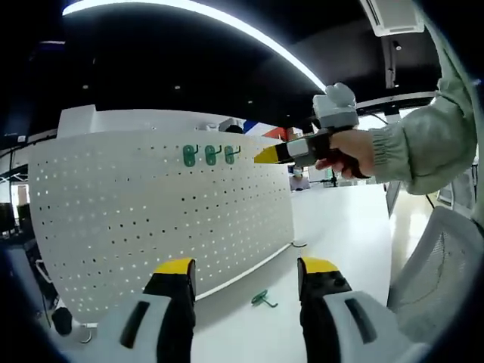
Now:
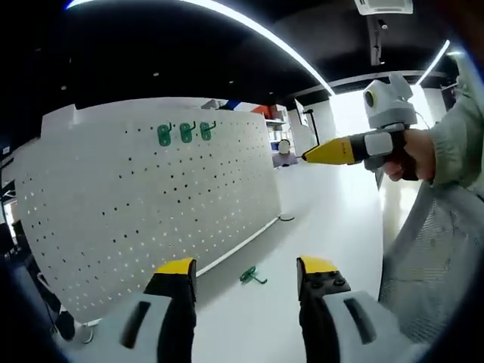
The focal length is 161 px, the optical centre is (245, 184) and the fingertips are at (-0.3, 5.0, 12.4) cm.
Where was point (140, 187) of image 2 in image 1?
[161, 204]
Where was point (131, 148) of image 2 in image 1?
[155, 164]
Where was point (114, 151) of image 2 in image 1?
[138, 165]
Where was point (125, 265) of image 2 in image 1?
[137, 277]
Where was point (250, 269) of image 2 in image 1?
[262, 292]
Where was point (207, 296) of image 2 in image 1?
[217, 316]
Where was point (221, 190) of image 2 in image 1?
[239, 214]
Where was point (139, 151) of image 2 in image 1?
[163, 168]
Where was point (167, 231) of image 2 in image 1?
[184, 249]
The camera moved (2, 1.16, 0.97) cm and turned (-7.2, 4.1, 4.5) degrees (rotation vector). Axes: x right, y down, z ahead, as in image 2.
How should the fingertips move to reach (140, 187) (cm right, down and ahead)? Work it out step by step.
Same point in image 1: (161, 204)
Lens distortion: too large to triangulate
Depth ≈ 24.3 cm
Right of the camera ≈ -18.8 cm
Down from the camera ≈ 0.4 cm
From the fingertips = (right, down, depth) − fingertips = (-18.8, 0.4, 24.3) − (-0.3, 5.0, 12.4) = (-18.5, -4.6, 11.9) cm
Between the fingers? no
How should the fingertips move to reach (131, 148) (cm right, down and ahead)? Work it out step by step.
Same point in image 1: (155, 164)
Lens distortion: too large to triangulate
Depth ≈ 22.8 cm
Right of the camera ≈ -20.4 cm
Down from the camera ≈ -6.5 cm
From the fingertips = (right, down, depth) − fingertips = (-20.4, -6.5, 22.8) − (-0.3, 5.0, 12.4) = (-20.1, -11.5, 10.4) cm
Between the fingers? no
